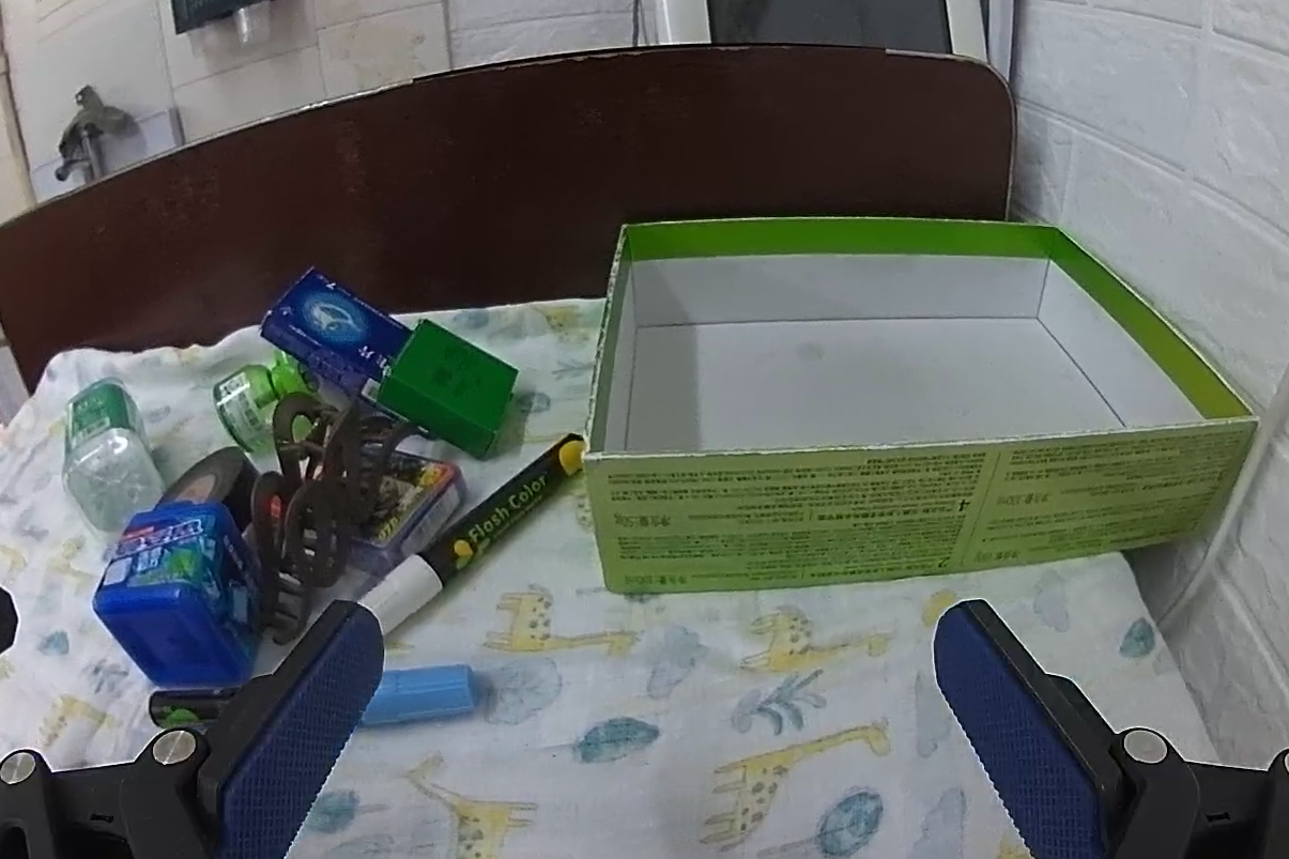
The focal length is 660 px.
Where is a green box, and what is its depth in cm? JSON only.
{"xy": [442, 384], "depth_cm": 30.0}
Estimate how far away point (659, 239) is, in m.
0.37
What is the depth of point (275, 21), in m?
0.69
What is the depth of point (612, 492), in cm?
20.8
